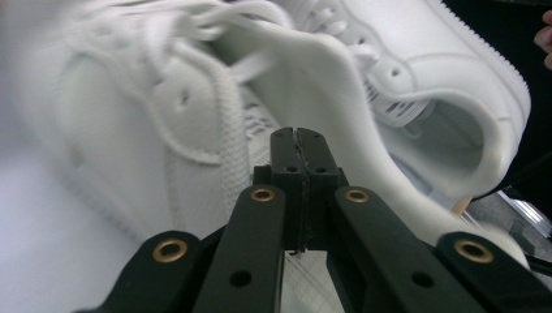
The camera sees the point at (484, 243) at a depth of 2.4 in.
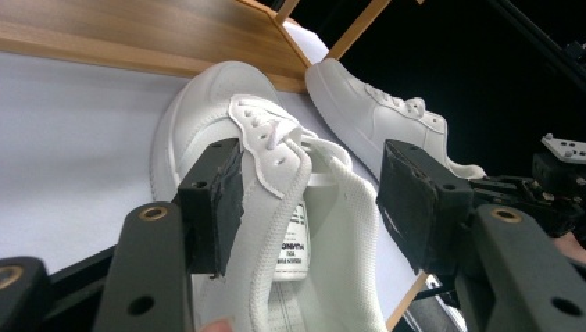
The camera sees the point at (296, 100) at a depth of 16.4 in.
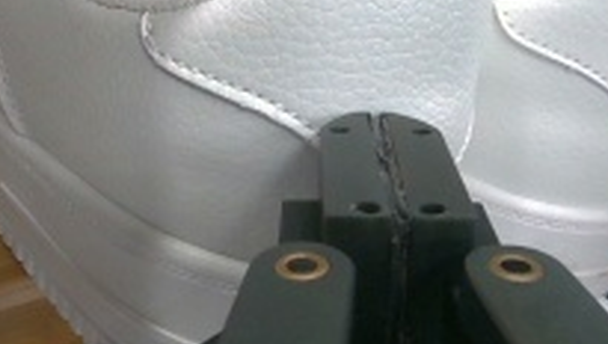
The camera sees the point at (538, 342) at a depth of 2.4 in.
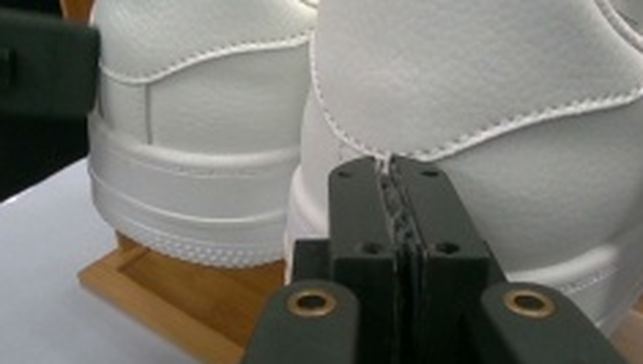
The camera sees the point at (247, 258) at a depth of 8.1 in.
